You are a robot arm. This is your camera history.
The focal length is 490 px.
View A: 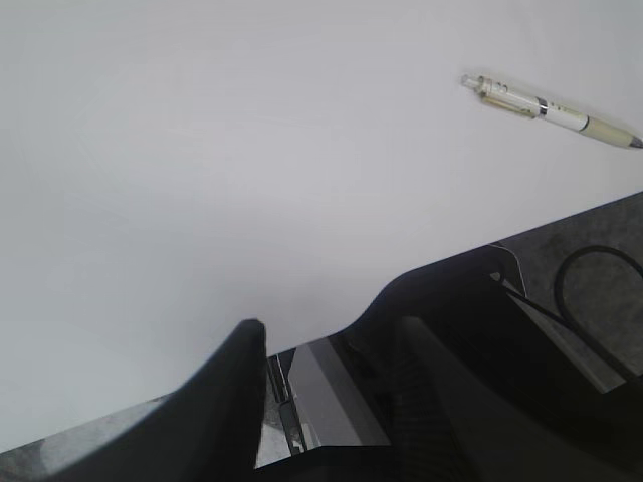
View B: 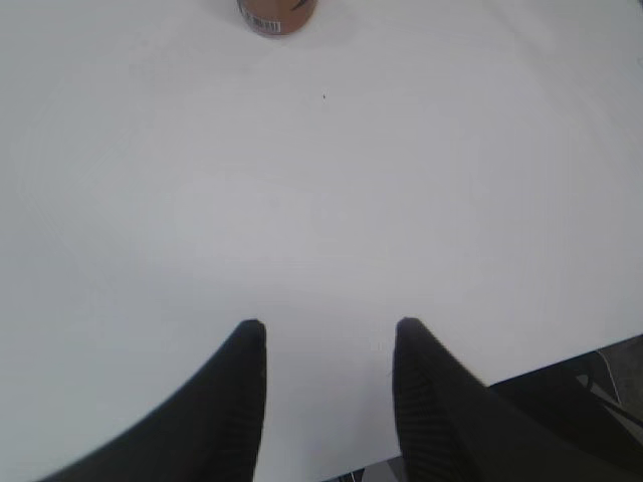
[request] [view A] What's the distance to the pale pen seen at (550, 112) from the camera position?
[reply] About 0.346 metres.
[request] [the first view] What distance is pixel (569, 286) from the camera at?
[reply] 1.258 metres, roughly.
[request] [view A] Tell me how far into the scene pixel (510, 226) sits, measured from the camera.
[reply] 0.350 metres or so.
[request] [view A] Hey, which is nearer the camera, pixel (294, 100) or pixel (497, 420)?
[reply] It's pixel (497, 420).
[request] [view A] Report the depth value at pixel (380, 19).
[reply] It's about 0.323 metres away.
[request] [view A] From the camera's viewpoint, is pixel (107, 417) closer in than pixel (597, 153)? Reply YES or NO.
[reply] YES
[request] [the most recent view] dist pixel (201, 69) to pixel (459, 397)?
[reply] My estimate is 0.318 metres.
